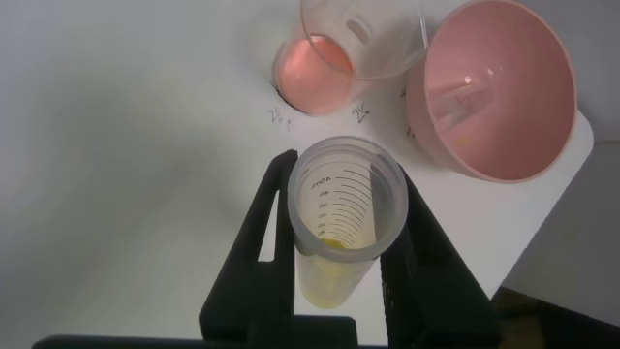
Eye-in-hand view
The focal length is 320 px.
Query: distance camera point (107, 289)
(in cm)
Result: 23.7 centimetres.
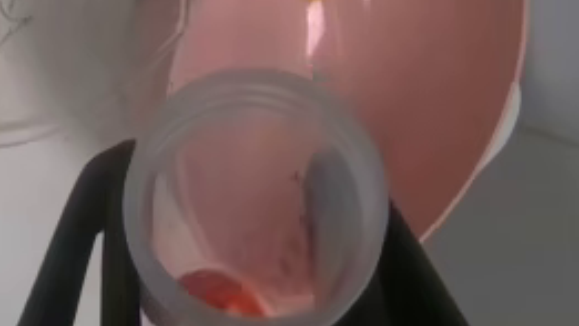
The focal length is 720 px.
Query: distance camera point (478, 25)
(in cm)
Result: 28.0 centimetres.
